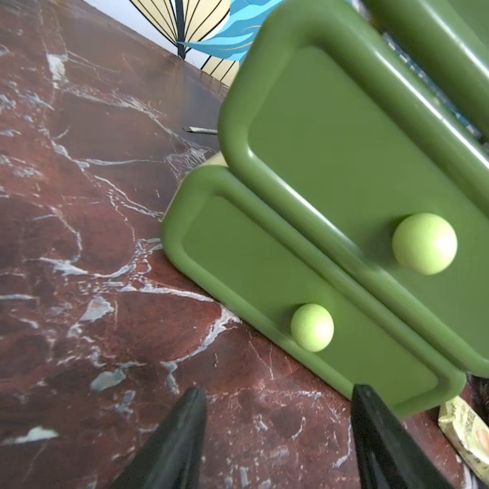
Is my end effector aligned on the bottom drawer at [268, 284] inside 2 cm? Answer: yep
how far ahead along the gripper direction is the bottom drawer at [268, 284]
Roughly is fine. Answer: 7 cm
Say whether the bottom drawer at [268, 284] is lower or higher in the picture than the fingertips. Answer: higher
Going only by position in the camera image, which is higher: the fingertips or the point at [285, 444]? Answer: the fingertips
